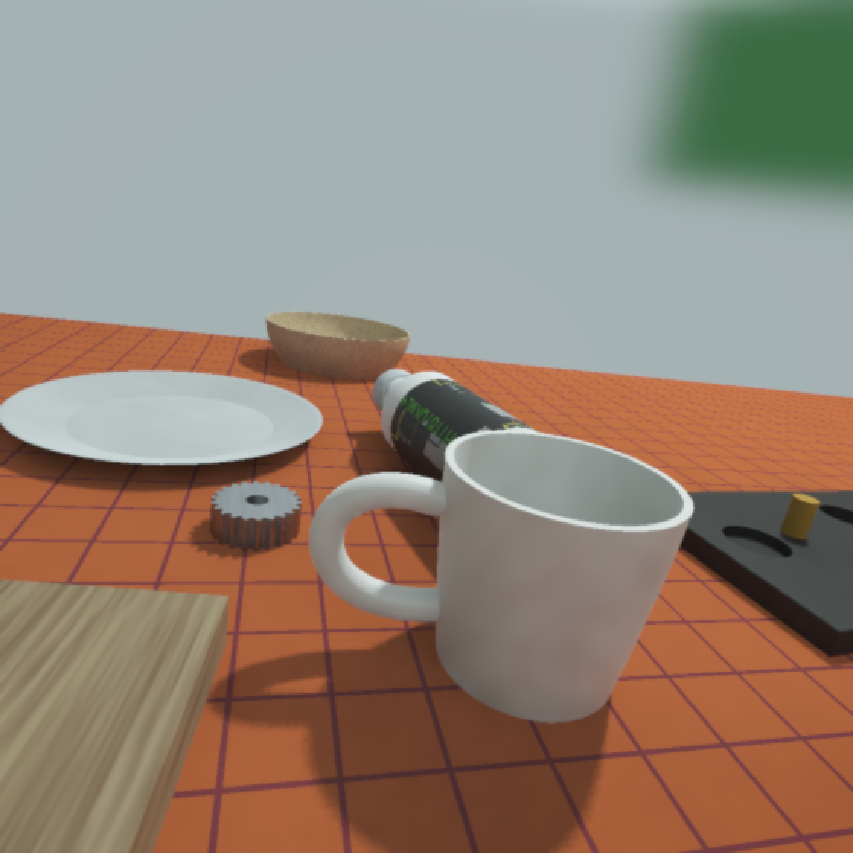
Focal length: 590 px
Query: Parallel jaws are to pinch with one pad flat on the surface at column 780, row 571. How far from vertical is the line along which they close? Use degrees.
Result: Roughly 0 deg
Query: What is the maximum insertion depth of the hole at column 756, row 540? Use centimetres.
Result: Roughly 0.5 cm
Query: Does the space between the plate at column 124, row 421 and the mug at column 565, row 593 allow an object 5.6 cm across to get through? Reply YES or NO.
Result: YES
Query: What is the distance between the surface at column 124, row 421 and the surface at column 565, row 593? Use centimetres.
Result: Roughly 27.3 cm
